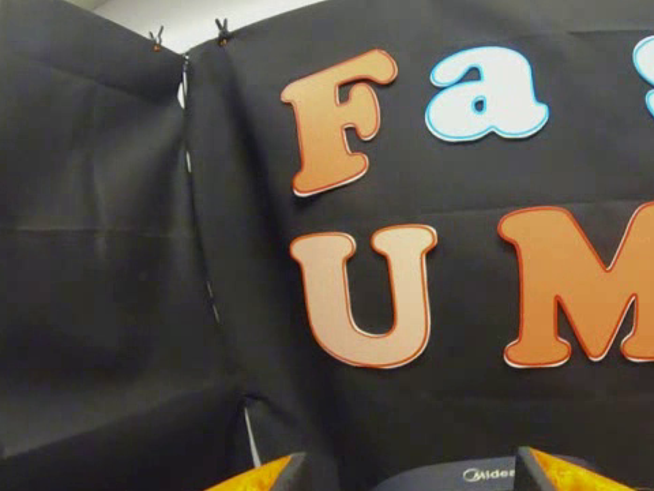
Q: From the camera, how far is the spot at pixel (x=102, y=454)? I need it in cm. No need to be exact.
A: 64
Q: If I drew a straight line from the spot at pixel (x=190, y=59) to the spot at pixel (x=615, y=154), how long would it be? I need it in cm. No need to be exact.
A: 119
Q: How much distance lies between the spot at pixel (x=371, y=381) and the spot at pixel (x=444, y=112), point to point? I need it in cm. No need to be exact.
A: 66
Q: If I'm looking through this camera, how far away is the spot at pixel (x=190, y=59)? I need it in cm. No need to be exact.
A: 120
Q: Answer this for the image: the spot at pixel (x=615, y=154) closer to the camera than the spot at pixel (x=391, y=112)?
A: Yes.
Q: What's the depth to the spot at pixel (x=444, y=112)? I need it in cm. No need to be exact.
A: 82
